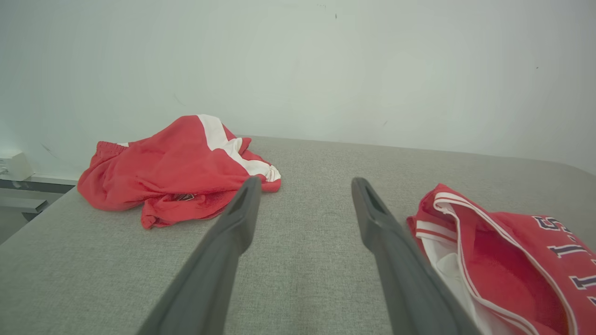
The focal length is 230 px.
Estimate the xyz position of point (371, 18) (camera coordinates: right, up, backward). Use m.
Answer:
(0.170, 0.374, -0.523)

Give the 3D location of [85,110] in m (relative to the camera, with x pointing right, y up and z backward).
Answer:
(-0.613, 0.189, -0.615)

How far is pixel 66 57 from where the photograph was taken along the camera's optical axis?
21.63 inches

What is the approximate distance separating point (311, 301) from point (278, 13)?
0.59 meters

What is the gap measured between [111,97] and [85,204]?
0.48m

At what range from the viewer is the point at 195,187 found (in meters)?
0.26

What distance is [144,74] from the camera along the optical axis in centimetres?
57.4

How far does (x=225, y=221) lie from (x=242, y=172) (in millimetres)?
226

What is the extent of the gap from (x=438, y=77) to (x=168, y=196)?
684 mm

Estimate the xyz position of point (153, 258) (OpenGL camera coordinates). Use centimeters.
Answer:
(-14.0, -8.0, -21.2)

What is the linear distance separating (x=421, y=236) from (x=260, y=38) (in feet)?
1.81

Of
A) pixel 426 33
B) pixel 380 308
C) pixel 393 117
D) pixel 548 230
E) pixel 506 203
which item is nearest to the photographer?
pixel 380 308

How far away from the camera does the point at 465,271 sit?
7.50 inches

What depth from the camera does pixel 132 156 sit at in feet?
1.04

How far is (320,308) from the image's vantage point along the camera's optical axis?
185 millimetres

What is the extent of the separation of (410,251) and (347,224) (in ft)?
0.64

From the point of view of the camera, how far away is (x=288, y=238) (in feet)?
0.78

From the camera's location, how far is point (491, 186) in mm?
349

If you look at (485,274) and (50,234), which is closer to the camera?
(485,274)

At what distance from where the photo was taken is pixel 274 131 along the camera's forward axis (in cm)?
65.7

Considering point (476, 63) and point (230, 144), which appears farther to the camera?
point (476, 63)

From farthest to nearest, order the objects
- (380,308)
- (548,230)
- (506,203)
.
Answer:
(506,203), (548,230), (380,308)

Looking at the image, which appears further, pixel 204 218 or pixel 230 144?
pixel 230 144
